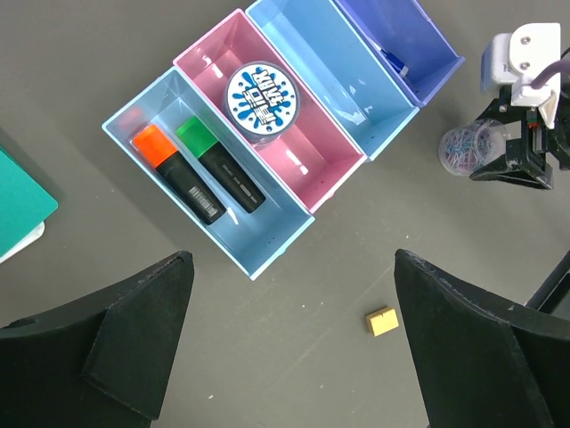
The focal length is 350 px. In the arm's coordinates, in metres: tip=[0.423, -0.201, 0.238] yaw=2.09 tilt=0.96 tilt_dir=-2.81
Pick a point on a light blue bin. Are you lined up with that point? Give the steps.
Light blue bin: at (268, 258)
Going straight down, the gripper lands at: (239, 246)
Error right in the picture ≈ 0.017 m
Error up in the picture ≈ -0.009 m
Picture right, in the arm's axes = (cos(yaw), sin(yaw)) = (cos(2.09), sin(2.09)) = (-0.496, 0.868)
Picture up, in the arm's axes = (-sin(yaw), cos(yaw)) = (-0.868, -0.496)
Move = error right × picture right + error up × picture up = 0.017 × (-0.496, 0.868) + (-0.009) × (-0.868, -0.496) = (-0.001, 0.019) m
Goal = tip + move = (0.423, -0.201) + (-0.001, 0.019) = (0.422, -0.182) m
Length of the move = √((-0.001)² + 0.019²) = 0.019 m
Lined up (within 0.02 m)? 0.019 < 0.02, so yes
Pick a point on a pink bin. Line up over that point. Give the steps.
Pink bin: at (321, 151)
Going straight down, the gripper lands at: (239, 246)
Error right in the picture ≈ 0.083 m
Error up in the picture ≈ 0.100 m
Picture right, in the arm's axes = (cos(yaw), sin(yaw)) = (cos(2.09), sin(2.09)) = (-0.496, 0.868)
Picture up, in the arm's axes = (-sin(yaw), cos(yaw)) = (-0.868, -0.496)
Move = error right × picture right + error up × picture up = 0.083 × (-0.496, 0.868) + 0.100 × (-0.868, -0.496) = (-0.128, 0.022) m
Goal = tip + move = (0.423, -0.201) + (-0.128, 0.022) = (0.295, -0.179) m
Length of the move = √((-0.128)² + 0.022²) = 0.130 m
Already lined up (within 0.02 m)? 0.130 ≥ 0.02, so no
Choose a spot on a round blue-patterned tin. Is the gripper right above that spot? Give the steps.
Round blue-patterned tin: at (262, 97)
Going straight down, the gripper lands at: (239, 246)
Error right in the picture ≈ 0.009 m
Error up in the picture ≈ 0.124 m
Picture right, in the arm's axes = (cos(yaw), sin(yaw)) = (cos(2.09), sin(2.09)) = (-0.496, 0.868)
Picture up, in the arm's axes = (-sin(yaw), cos(yaw)) = (-0.868, -0.496)
Move = error right × picture right + error up × picture up = 0.009 × (-0.496, 0.868) + 0.124 × (-0.868, -0.496) = (-0.112, -0.054) m
Goal = tip + move = (0.423, -0.201) + (-0.112, -0.054) = (0.311, -0.255) m
Length of the move = √((-0.112)² + (-0.054)²) = 0.124 m
Lined up (within 0.02 m)? 0.124 ≥ 0.02, so no
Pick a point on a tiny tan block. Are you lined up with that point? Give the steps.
Tiny tan block: at (383, 321)
Going straight down, the gripper lands at: (239, 246)
Error right in the picture ≈ 0.163 m
Error up in the picture ≈ -0.086 m
Picture right, in the arm's axes = (cos(yaw), sin(yaw)) = (cos(2.09), sin(2.09)) = (-0.496, 0.868)
Picture up, in the arm's axes = (-sin(yaw), cos(yaw)) = (-0.868, -0.496)
Move = error right × picture right + error up × picture up = 0.163 × (-0.496, 0.868) + (-0.086) × (-0.868, -0.496) = (-0.006, 0.184) m
Goal = tip + move = (0.423, -0.201) + (-0.006, 0.184) = (0.417, -0.017) m
Length of the move = √((-0.006)² + 0.184²) = 0.184 m
Lined up (within 0.02 m)? 0.184 ≥ 0.02, so no
